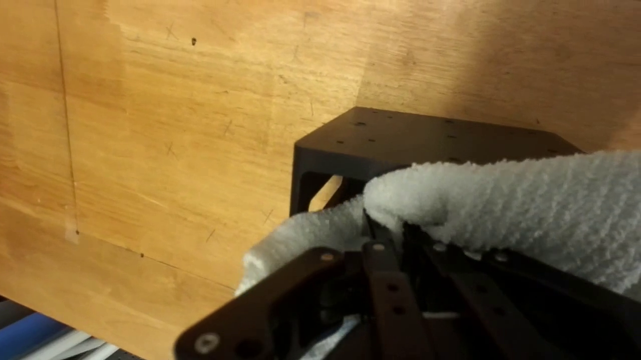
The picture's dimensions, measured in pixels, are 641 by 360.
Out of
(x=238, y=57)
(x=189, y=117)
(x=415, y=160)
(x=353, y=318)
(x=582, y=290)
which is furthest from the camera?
(x=189, y=117)

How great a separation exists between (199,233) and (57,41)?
0.727 ft

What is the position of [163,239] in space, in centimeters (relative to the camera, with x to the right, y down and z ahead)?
(-16.5, 6.0, 38.2)

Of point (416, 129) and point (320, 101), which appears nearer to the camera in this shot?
point (416, 129)

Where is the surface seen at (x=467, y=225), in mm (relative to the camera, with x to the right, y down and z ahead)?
(49, 15, 123)

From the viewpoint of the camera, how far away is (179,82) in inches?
12.53

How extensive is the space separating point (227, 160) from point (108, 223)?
0.17 metres

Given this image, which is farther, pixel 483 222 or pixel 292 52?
pixel 292 52

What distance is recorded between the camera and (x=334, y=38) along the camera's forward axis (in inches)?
10.57

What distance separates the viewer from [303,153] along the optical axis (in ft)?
0.51

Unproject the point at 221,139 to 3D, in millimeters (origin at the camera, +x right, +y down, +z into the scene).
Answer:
(-89, -37, 324)

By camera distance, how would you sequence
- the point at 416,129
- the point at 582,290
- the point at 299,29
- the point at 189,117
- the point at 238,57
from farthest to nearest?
the point at 189,117 > the point at 238,57 > the point at 299,29 > the point at 416,129 > the point at 582,290

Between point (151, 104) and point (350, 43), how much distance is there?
190 millimetres

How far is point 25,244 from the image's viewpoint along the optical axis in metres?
0.45

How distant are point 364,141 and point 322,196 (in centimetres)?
13.9

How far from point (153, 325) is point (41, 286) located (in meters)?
0.17

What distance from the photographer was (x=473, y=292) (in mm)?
95

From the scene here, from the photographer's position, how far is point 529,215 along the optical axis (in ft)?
0.38

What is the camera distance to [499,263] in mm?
116

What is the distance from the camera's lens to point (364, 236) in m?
0.15

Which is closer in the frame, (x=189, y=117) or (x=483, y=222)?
(x=483, y=222)

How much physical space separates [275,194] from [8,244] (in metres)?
0.39

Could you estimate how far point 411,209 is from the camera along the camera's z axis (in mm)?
136
